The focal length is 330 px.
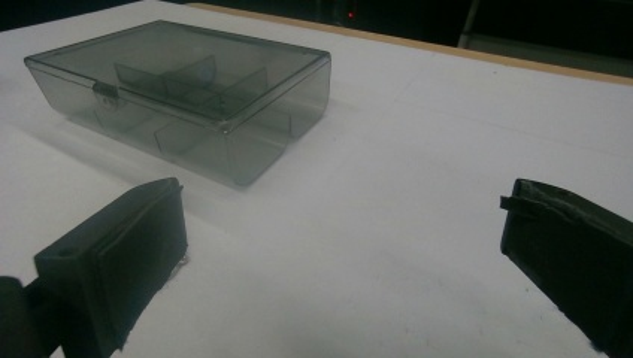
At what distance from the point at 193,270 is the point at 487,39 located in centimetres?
169.6

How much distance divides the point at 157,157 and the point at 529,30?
164.5cm

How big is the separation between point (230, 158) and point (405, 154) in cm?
12.3

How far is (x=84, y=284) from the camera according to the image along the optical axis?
5.3cm

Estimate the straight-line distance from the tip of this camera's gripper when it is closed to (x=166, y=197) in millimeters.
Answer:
57

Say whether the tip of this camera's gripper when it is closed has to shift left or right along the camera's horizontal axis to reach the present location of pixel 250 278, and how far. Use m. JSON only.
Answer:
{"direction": "left", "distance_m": 0.040}

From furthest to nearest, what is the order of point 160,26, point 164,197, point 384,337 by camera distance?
point 160,26, point 384,337, point 164,197

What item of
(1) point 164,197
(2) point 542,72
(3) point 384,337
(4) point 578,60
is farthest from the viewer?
(4) point 578,60

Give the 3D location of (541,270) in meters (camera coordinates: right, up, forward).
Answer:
(0.053, -0.022, 0.075)

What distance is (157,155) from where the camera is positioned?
0.217 m

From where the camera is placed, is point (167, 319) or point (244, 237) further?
point (244, 237)

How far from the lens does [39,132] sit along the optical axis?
24.3 centimetres

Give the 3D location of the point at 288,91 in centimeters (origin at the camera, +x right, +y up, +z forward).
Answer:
(-1.7, 5.5, 20.4)

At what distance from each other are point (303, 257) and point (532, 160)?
0.183m

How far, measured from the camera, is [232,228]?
6.83 inches

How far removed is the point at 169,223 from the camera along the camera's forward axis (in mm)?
76

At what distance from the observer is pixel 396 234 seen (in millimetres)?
174

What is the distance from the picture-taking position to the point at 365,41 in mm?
425

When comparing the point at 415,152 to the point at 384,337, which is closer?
the point at 384,337

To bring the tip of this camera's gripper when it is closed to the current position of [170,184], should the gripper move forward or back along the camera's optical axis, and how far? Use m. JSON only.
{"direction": "back", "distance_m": 0.033}

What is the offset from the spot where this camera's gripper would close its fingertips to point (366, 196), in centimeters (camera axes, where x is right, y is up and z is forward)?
(2.2, -0.4, 8.4)

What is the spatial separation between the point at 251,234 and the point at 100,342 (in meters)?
0.115

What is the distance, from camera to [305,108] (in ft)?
0.761

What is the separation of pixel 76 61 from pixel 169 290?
0.669 feet

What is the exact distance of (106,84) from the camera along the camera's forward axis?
0.193 meters

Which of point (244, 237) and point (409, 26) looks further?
point (409, 26)

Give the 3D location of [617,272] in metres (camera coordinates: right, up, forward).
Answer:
(0.057, -0.018, 0.061)
